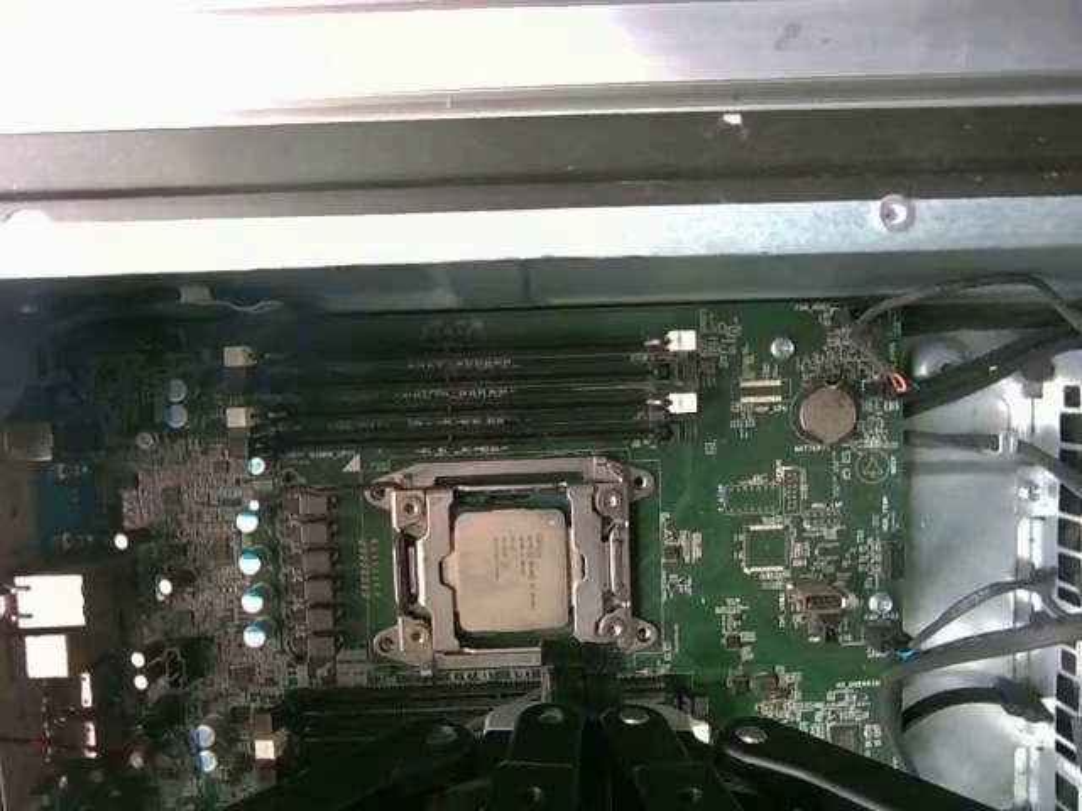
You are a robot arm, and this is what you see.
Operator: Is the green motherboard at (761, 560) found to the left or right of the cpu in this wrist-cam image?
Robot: right
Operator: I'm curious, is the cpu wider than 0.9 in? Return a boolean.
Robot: True
